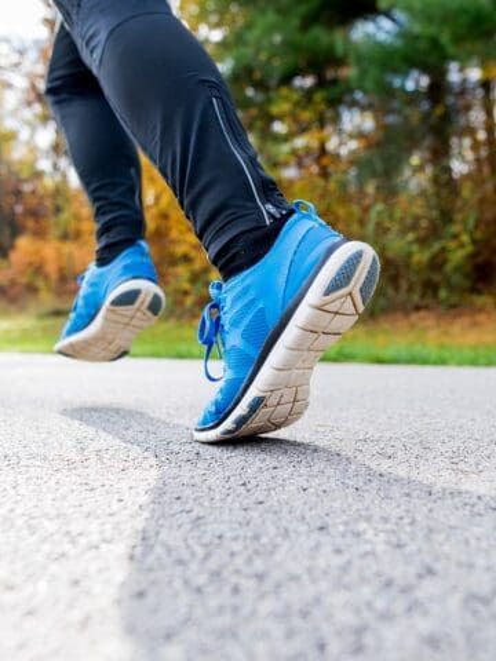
- Depth reading at the point at <193, 558>? Answer in m.
- 0.88 m
- How far does the camera sit from the zipper on pant leg at <240, 154>? Answer in m.
- 1.26 m
- Could you work out the distance between the white rubber outsole at <303, 346> and the blue sneaker at <283, 325>? Answer in m.
- 0.03 m
- I need the actual distance from the point at <106, 313> to the point at <121, 339>, not the on-screen one. Answer in m.
- 0.09 m
- Need depth of the blue sneaker at <283, 325> from the camera. Answer in m.
- 1.22 m
